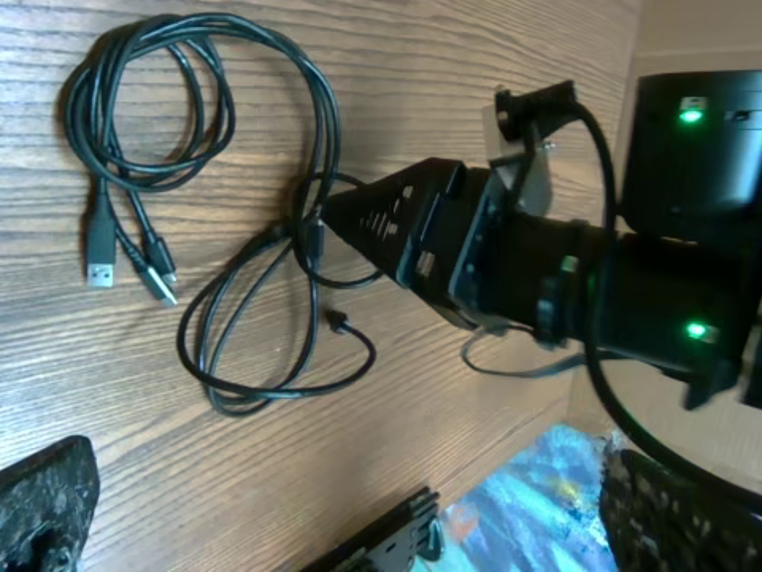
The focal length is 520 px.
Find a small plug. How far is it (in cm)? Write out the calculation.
Position in the image: (156, 248)
Opposite edges: (148, 232), (171, 285)
Apparent span = √((171 − 148)² + (285 − 232)²) = 58 px
Real span ≈ 3.4 cm
Depth = focal length × real span ÷ apparent span = 520 × 3.4 ÷ 58 = 30.5 cm
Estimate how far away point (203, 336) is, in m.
0.333
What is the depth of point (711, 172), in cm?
18.8
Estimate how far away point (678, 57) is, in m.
0.696
